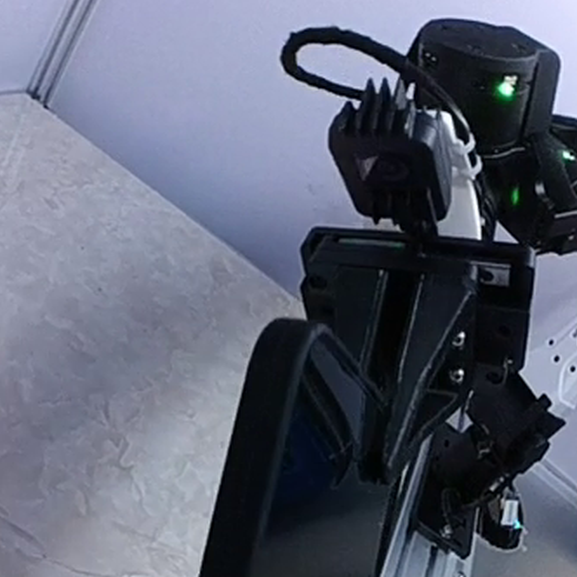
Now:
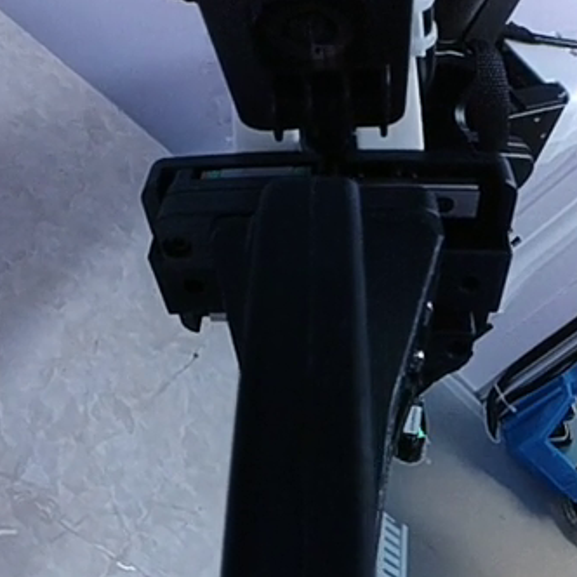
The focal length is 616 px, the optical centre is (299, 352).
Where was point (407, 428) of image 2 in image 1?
[505, 519]
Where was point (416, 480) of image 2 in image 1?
[512, 566]
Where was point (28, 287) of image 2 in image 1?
[166, 400]
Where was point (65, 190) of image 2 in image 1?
[195, 324]
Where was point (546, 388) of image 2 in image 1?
out of view
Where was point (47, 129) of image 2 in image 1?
[178, 274]
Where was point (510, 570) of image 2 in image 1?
out of view
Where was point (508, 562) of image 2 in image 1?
out of view
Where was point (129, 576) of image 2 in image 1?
out of view
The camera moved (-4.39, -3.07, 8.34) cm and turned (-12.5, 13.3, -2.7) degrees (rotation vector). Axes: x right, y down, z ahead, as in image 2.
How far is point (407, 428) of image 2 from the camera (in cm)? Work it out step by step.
Same point in image 1: (505, 519)
Lens distortion: too large to triangulate
Depth ≈ 61.1 cm
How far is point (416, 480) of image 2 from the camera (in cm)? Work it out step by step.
Same point in image 1: (512, 566)
Lens distortion: too large to triangulate
Depth ≈ 56.8 cm
